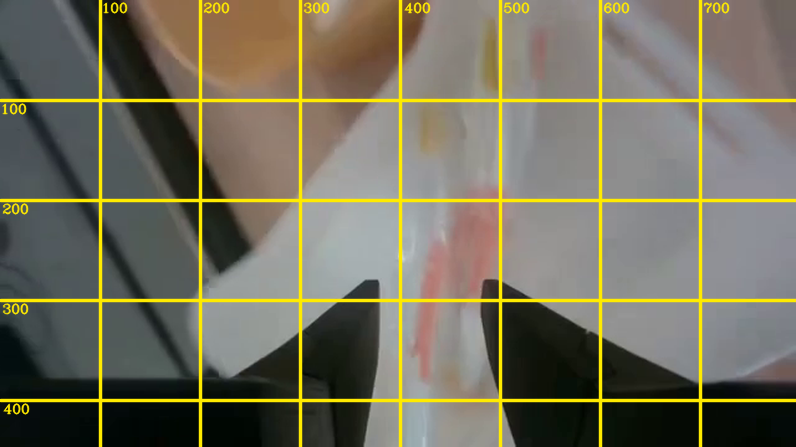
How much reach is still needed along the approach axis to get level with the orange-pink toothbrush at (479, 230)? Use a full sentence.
The orange-pink toothbrush at (479, 230) lies ahead of the gripper tips, along the gripper axis, by 8.5 cm.

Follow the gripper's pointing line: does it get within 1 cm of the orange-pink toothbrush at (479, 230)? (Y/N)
N

